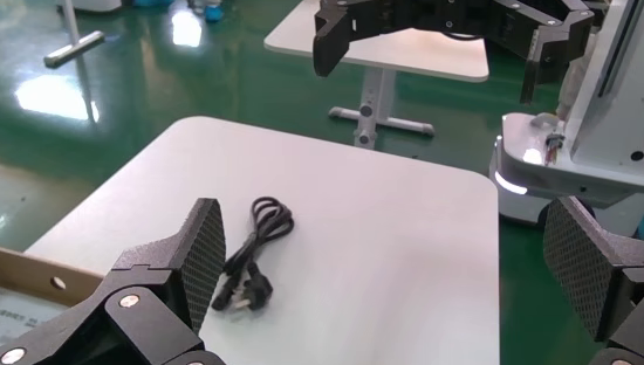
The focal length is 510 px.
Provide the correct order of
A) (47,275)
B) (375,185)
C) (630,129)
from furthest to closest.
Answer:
(630,129), (375,185), (47,275)

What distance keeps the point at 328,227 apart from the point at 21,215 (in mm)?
1582

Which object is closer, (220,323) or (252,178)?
(220,323)

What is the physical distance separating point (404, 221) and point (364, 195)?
8.4cm

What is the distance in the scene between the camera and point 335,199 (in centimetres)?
81.1

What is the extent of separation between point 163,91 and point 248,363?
2.437 metres

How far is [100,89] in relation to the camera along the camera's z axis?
2.763 m

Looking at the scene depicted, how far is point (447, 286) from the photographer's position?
0.661 metres

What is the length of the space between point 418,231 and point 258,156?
1.053 feet

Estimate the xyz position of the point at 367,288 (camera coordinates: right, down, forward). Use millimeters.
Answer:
(59, 136, 653)

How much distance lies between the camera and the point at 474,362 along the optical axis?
56.6 cm

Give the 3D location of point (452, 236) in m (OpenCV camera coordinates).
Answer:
(0.194, 0.080, 0.746)

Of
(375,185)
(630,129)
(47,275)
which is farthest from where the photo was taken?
(630,129)

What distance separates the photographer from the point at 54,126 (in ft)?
7.938

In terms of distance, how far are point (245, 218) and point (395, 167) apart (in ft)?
0.951

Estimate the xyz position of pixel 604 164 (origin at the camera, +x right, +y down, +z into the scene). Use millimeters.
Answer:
(968, -63, 1688)

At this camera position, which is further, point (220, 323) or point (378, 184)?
point (378, 184)

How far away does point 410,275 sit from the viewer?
0.675 meters

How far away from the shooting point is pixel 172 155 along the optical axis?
898mm

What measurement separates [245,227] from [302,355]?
0.233 m

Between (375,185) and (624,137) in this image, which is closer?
(375,185)

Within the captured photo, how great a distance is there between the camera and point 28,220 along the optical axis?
186.8cm

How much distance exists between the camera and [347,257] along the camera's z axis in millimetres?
699
